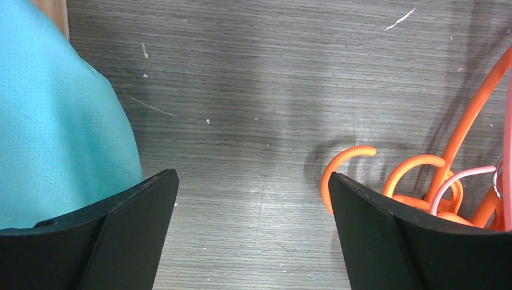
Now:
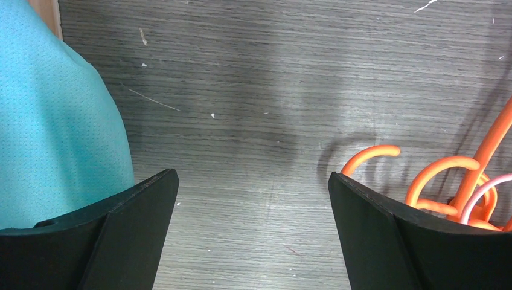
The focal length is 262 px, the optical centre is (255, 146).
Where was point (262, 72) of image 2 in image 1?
[253, 82]
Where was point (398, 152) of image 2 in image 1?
[374, 152]
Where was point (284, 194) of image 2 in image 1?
[273, 193]
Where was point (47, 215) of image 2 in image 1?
[60, 208]
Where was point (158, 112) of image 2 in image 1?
[157, 119]
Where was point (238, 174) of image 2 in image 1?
[232, 175]
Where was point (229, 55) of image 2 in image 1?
[222, 67]
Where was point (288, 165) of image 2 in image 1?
[278, 166]
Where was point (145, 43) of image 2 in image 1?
[146, 56]
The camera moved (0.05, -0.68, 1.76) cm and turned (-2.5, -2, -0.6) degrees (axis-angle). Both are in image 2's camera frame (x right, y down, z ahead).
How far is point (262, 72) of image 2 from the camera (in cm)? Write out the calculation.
In image 1: (253, 82)
Lens distortion: small
With the camera's turn undone = (253, 82) rotated by (2.5, 2, 0.6) degrees = (263, 70)
Parallax in y = 70 - 72 = -2 px, too small to triangulate
Depth by eye ≈ 17.4 cm
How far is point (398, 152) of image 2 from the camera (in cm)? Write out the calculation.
In image 1: (374, 152)
Lens distortion: small
With the camera's turn undone = (374, 152) rotated by (2.5, 2, 0.6) degrees = (385, 142)
Parallax in x = 385 - 398 = -13 px
Pixels from centre = 385 - 255 = 130 px
Depth = (focal length · move right - pixels from centre · move ahead) / parallax = (262 · 0.05 - 130 · 1.76) / (-13) = (13.1 - 228.8) / (-13) = -215.7 / (-13) = 16.6 cm
